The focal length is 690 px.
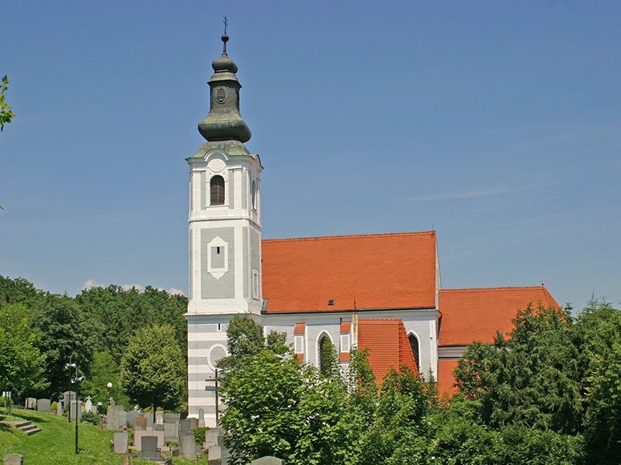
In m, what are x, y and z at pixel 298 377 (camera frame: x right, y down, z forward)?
(-0.27, 3.30, 15.73)

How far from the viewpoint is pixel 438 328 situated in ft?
124

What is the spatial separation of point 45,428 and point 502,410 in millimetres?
20221

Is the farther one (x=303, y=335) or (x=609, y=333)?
(x=303, y=335)

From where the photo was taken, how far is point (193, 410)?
35808mm

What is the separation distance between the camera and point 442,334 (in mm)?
37687

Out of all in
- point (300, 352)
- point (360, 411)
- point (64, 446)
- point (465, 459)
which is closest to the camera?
point (360, 411)

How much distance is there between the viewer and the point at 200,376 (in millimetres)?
36057

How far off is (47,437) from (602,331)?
2278cm

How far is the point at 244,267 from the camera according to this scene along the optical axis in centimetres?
3655

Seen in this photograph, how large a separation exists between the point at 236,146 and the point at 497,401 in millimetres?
19094

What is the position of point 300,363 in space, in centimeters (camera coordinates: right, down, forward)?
(-27, 336, 1770)

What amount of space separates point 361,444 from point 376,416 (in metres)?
2.49

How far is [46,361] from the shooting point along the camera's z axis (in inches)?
1937

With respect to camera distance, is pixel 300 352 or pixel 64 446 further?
pixel 300 352

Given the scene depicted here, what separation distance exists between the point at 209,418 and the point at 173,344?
1575cm

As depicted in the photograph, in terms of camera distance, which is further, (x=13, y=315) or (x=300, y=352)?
(x=13, y=315)

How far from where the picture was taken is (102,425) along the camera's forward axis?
37.7 meters

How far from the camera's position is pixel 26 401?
44269mm

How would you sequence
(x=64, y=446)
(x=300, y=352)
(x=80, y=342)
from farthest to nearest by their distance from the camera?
(x=80, y=342) → (x=300, y=352) → (x=64, y=446)

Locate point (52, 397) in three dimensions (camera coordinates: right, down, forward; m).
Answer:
(-17.83, 11.40, 47.96)

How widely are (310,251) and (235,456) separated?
2454 cm

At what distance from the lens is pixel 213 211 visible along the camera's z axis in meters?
37.2
